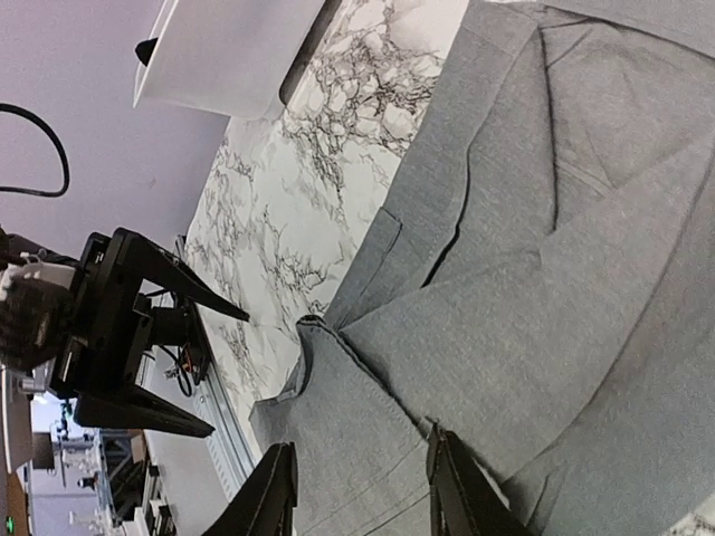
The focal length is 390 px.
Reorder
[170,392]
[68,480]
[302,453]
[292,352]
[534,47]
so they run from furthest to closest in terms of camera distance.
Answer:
[68,480] > [170,392] > [292,352] > [302,453] > [534,47]

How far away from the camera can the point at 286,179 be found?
0.40m

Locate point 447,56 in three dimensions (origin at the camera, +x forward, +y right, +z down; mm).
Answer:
(247, 73, -153)

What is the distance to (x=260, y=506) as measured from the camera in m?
0.06

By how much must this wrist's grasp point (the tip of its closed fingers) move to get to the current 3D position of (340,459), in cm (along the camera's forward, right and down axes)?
(14.6, -0.7, 8.0)

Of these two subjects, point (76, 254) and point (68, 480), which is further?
point (68, 480)

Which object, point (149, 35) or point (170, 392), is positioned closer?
point (149, 35)

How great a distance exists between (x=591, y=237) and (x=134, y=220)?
73.5 cm

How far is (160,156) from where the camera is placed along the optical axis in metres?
0.62

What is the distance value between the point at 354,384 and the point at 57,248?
26.79 inches

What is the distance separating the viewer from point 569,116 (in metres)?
0.17

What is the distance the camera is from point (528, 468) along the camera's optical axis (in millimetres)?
151

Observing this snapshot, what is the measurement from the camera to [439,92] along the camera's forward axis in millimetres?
233

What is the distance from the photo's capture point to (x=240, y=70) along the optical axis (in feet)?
1.20

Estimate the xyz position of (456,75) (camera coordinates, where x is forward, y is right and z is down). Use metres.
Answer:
(0.220, 0.069, -0.122)

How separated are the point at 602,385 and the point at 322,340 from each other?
0.18m

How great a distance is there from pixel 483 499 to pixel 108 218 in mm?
754

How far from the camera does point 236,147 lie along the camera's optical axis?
0.53 metres

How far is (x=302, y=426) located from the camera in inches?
11.26

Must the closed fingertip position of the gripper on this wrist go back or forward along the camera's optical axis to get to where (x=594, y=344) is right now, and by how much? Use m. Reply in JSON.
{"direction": "forward", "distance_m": 0.043}

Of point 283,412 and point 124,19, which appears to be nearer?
point 283,412

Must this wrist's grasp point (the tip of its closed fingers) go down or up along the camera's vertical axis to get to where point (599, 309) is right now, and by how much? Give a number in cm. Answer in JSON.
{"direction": "up", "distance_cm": 3.3}

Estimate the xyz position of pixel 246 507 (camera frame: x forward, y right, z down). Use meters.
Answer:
(0.063, -0.020, 0.047)

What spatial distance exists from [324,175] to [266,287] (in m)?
0.14

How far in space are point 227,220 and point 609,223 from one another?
0.47 metres

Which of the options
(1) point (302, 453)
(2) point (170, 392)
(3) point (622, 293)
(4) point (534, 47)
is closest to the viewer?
(3) point (622, 293)

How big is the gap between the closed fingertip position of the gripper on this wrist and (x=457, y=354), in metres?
0.11
